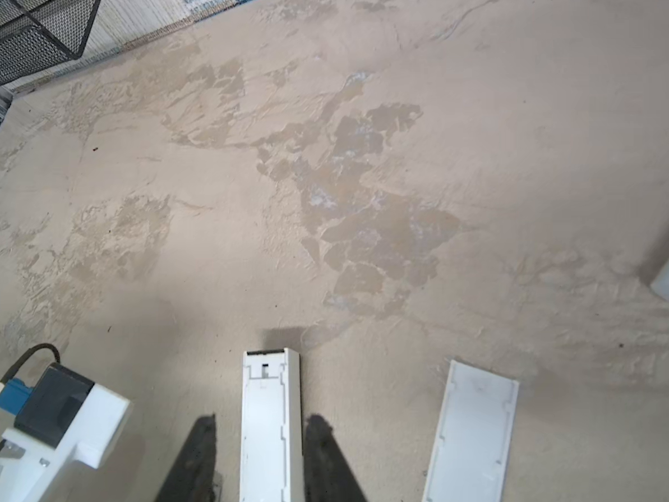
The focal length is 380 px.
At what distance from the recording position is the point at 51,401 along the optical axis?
0.538ft

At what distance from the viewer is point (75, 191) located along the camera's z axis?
377mm

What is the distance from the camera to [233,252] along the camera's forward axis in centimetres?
28.0

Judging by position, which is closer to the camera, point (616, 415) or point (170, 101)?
point (616, 415)

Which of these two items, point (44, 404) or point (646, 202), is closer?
point (44, 404)

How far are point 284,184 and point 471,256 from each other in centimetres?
13.6

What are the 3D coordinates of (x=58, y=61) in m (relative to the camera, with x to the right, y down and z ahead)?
(-0.279, -0.180, 0.327)

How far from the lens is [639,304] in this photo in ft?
0.67

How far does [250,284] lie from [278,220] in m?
0.05

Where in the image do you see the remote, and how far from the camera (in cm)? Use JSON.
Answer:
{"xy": [269, 448], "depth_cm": 20.1}

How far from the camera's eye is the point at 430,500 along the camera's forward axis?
0.20 metres

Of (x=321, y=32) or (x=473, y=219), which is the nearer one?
(x=473, y=219)

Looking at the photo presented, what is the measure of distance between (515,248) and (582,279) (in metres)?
0.03

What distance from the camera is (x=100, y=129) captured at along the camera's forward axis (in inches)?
15.88

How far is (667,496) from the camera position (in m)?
0.18

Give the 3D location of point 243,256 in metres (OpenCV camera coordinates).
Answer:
(-0.069, 0.004, 0.276)

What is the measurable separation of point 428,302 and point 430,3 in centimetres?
22.3

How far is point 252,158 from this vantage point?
30.7cm
